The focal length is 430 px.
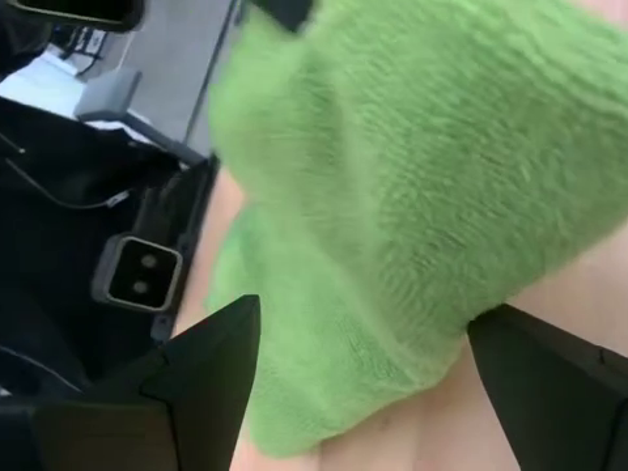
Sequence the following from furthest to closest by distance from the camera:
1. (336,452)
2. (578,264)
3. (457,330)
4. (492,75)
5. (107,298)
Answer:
(107,298), (336,452), (578,264), (457,330), (492,75)

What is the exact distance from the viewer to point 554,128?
0.209ft

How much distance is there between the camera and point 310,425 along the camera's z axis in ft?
0.566

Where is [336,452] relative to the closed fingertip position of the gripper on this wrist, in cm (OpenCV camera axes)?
(-0.5, 7.7, 7.9)

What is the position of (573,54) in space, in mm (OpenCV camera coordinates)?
(37, -26, 59)

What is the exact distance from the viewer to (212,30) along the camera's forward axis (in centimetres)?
217.1

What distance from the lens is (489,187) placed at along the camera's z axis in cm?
7.5

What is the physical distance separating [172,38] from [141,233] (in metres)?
2.523

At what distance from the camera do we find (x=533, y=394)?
0.078m

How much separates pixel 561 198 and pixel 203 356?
0.067m

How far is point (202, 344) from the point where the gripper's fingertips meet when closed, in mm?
47

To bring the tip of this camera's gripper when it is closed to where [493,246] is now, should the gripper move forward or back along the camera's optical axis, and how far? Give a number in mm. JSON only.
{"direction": "back", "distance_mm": 26}

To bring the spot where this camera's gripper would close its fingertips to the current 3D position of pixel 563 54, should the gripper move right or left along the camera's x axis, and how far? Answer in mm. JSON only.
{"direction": "right", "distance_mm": 20}

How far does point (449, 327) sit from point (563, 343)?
0.032 meters

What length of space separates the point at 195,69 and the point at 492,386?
2299 mm

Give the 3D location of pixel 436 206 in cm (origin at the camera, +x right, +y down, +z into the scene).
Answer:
(2.4, -0.6, 8.1)

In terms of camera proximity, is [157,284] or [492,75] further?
[157,284]

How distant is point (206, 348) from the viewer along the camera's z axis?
0.247 ft

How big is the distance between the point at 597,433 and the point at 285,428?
0.143 m

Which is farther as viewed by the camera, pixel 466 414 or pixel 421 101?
pixel 466 414

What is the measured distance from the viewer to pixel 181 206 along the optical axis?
0.328 metres

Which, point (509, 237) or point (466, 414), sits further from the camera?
point (466, 414)

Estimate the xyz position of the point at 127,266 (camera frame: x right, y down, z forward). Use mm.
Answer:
(-121, 20, 283)

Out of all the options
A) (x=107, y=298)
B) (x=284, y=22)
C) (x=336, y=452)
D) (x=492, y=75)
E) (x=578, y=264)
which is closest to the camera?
(x=492, y=75)

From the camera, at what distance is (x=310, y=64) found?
81mm

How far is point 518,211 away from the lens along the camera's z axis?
0.076m
